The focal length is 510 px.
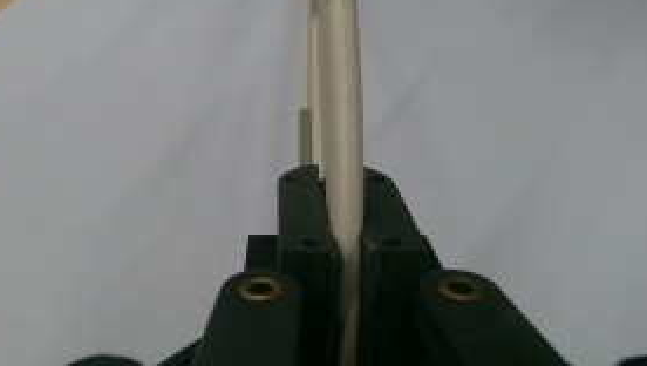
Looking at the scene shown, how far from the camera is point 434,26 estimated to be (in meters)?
0.274

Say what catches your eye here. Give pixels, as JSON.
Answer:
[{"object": "hanger", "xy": [343, 118]}]

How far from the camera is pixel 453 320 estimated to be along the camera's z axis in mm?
68

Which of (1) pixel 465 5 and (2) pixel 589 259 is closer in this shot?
(2) pixel 589 259

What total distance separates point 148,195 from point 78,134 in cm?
6.3

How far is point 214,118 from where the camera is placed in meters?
0.256

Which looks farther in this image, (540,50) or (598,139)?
(540,50)

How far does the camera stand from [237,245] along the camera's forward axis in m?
0.216

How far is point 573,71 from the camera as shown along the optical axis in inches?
9.75

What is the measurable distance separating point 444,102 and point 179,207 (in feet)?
0.438

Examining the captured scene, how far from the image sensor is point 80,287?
0.697ft

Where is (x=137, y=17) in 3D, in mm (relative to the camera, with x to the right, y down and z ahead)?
(-117, -104, 308)

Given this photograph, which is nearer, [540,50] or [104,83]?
[540,50]

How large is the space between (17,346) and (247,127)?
14.0cm

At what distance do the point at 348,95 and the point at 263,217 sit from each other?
0.143 m

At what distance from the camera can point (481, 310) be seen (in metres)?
0.070

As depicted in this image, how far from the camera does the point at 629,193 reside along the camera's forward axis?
0.211 meters

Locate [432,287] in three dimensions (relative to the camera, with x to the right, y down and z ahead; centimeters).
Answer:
(1.5, 1.5, 7.5)
